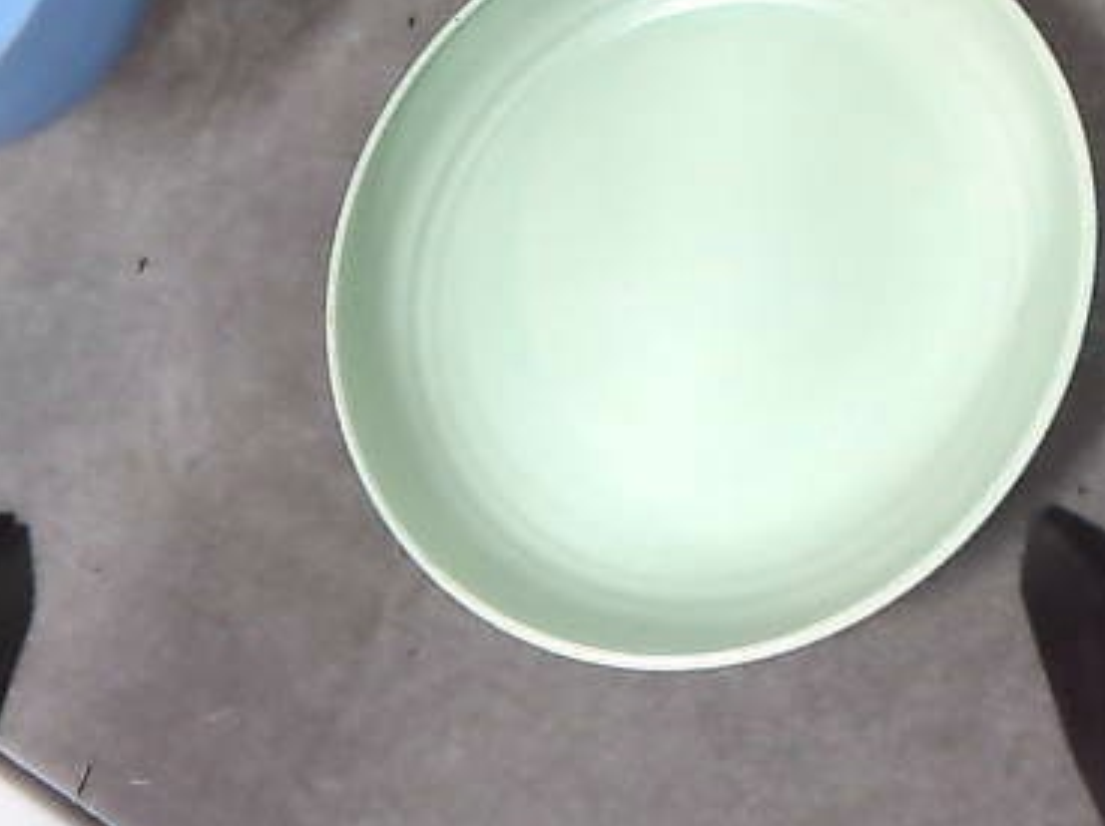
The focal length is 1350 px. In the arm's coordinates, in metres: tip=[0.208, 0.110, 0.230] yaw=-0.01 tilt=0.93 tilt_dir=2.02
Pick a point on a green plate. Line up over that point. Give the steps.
Green plate: pixel (714, 261)
Spot straight below the gripper: (1018, 728)
Gap right in the picture ~ -0.057 m
Gap up in the picture ~ 0.113 m
Picture right, in the arm's axes = (cos(yaw), sin(yaw)) = (cos(-0.01), sin(-0.01)) = (1.000, -0.010)
Picture up, in the arm's axes = (-sin(yaw), cos(yaw)) = (0.010, 1.000)
Move = gap right * picture right + gap up * picture up = -0.057 * (1.000, -0.010) + 0.113 * (0.010, 1.000) = (-0.056, 0.114) m
Target = tip + move = (0.208, 0.110) + (-0.056, 0.114) = (0.152, 0.224) m
Distance to move = sqrt((-0.056)**2 + 0.114**2) = 0.127 m
Lined up to begin with (within 0.02 m)? 0.127 >= 0.02, so no
